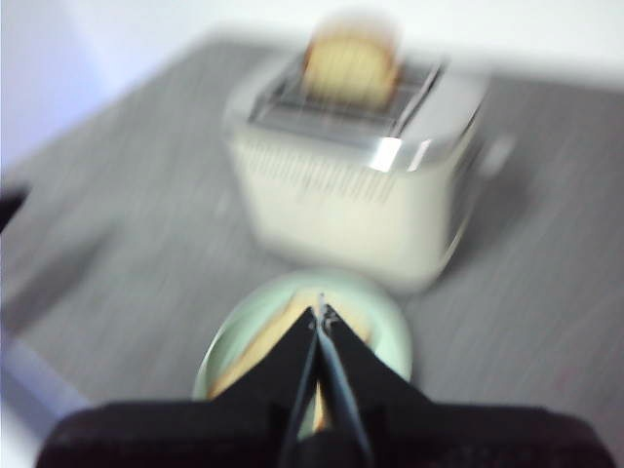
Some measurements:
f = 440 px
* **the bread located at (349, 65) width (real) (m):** 0.093
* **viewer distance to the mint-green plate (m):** 0.430
